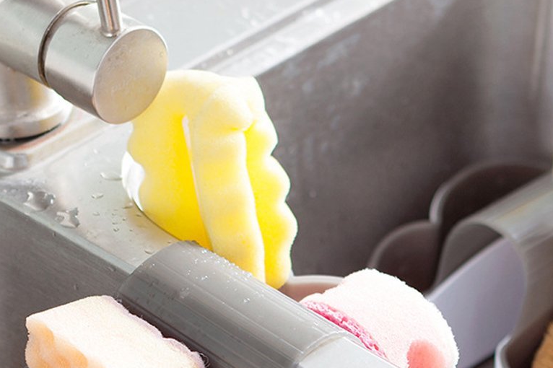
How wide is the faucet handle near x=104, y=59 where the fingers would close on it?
Approximately 4.9 centimetres
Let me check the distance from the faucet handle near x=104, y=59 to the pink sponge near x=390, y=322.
Approximately 18.4 centimetres
